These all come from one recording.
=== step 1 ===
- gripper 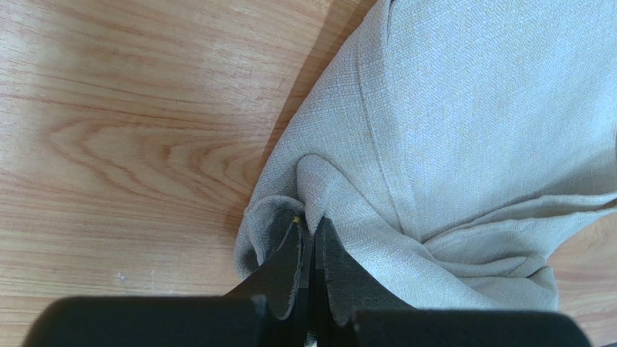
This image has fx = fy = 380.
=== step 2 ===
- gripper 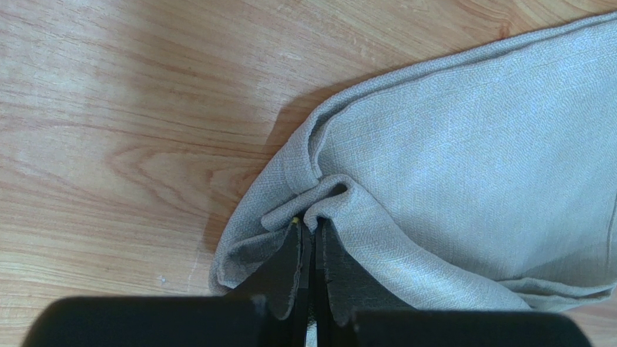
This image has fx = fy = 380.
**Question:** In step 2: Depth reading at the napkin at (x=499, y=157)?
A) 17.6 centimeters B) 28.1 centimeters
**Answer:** A

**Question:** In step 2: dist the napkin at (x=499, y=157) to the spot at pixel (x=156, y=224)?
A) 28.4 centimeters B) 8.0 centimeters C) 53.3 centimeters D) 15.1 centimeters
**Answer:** D

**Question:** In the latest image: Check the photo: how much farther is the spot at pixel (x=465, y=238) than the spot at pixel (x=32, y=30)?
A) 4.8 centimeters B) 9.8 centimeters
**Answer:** B

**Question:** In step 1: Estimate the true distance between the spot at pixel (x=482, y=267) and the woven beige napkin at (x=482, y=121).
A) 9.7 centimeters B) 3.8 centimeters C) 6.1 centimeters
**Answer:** A

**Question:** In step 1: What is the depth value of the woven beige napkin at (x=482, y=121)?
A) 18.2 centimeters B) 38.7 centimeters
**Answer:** A

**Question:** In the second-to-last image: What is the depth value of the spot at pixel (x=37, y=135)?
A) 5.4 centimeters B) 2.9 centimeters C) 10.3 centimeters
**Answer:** C

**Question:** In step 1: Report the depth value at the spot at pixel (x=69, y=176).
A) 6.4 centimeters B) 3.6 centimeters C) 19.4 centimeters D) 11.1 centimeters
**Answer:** D

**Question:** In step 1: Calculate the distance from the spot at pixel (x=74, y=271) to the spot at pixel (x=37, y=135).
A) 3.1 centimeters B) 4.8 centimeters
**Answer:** B

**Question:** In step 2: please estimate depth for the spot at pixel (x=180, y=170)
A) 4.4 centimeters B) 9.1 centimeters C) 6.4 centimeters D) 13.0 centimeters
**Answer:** D

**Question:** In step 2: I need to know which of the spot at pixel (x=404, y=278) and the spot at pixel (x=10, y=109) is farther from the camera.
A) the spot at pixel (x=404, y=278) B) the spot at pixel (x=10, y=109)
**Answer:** A

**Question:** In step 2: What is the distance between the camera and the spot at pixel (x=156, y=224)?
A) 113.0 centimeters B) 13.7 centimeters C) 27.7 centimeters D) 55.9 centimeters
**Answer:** B

